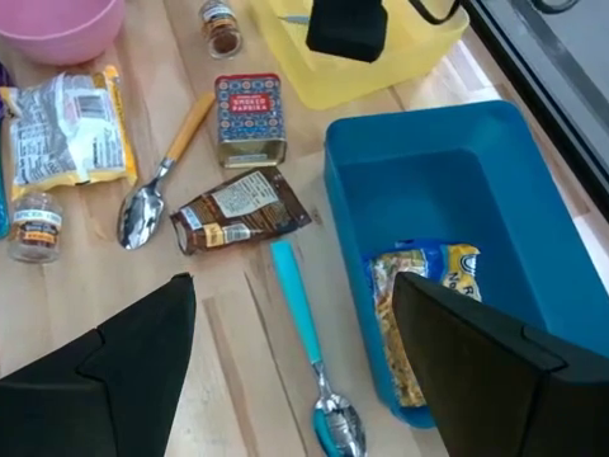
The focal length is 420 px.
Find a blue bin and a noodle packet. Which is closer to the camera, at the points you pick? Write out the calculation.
Blue bin: pixel (438, 175), depth ≈ 42.4 cm
Noodle packet: pixel (71, 146), depth ≈ 37.9 cm
Depths: 37.9 < 42.4
Closer: noodle packet
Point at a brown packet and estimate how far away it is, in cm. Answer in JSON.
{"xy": [249, 210], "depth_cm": 39.3}
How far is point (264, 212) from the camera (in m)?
0.395
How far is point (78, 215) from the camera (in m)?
0.400
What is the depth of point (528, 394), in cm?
6.6
